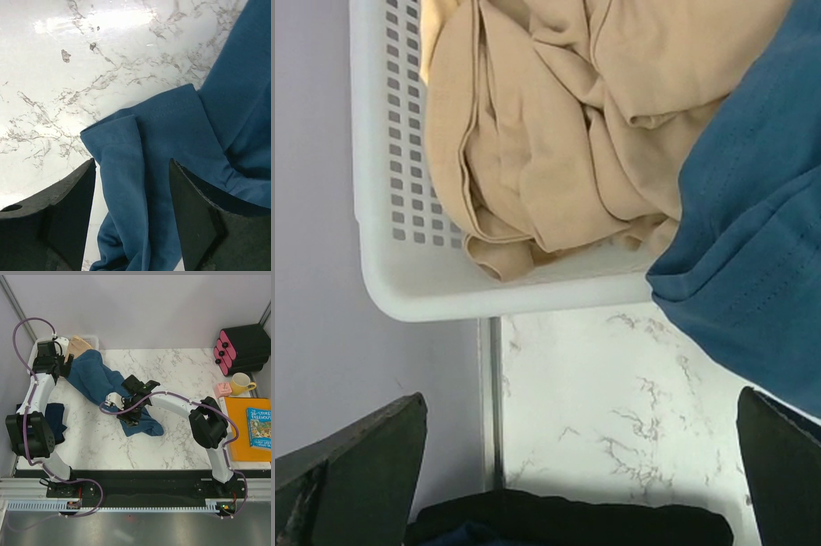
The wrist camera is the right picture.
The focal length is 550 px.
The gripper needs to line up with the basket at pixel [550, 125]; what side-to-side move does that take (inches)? 0.7 inches to the left
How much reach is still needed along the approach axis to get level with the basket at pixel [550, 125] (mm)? 193 millimeters
